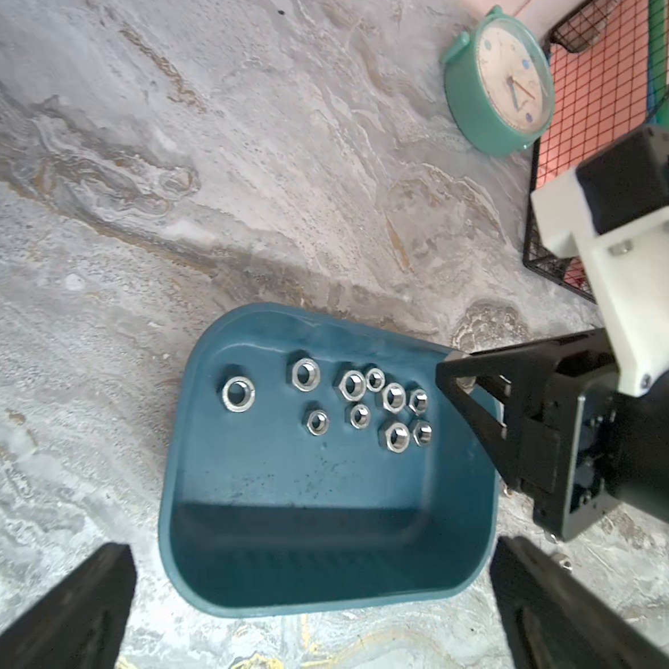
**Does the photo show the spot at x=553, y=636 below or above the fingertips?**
below

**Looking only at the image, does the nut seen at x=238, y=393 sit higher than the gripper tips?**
yes

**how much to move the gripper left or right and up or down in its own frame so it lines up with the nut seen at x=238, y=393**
left by 0.054 metres, down by 0.071 metres

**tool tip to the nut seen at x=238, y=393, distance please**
roughly 0.189 metres

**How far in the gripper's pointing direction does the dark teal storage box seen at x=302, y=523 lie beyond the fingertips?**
roughly 0.135 metres

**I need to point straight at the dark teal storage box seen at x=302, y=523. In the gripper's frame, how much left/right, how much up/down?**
left by 0.008 metres, down by 0.160 metres

